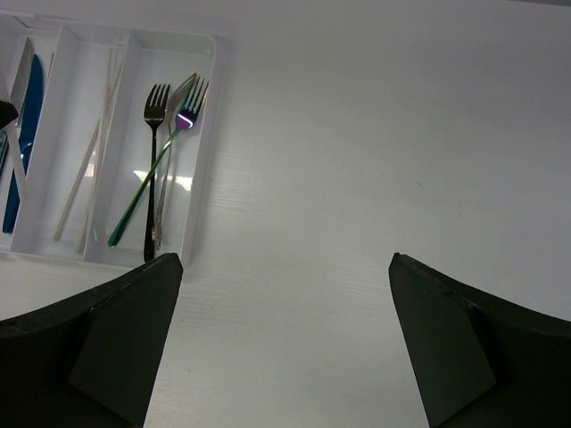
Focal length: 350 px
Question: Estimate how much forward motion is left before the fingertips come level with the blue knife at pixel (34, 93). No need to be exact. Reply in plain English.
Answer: The approach depth from the fingertips to the blue knife at pixel (34, 93) is about 0.29m.

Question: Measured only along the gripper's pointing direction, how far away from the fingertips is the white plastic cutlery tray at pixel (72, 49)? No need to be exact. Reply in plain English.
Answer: Depth-wise, along the approach, the white plastic cutlery tray lies in front of the fingers by 0.34m.

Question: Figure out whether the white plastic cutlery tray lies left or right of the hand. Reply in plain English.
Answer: Relative to the end effector, the white plastic cutlery tray falls on the left.

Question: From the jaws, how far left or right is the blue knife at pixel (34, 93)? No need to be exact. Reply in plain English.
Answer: The lateral shift required before the jaws line up with the blue knife at pixel (34, 93) is 0.30m to the left.

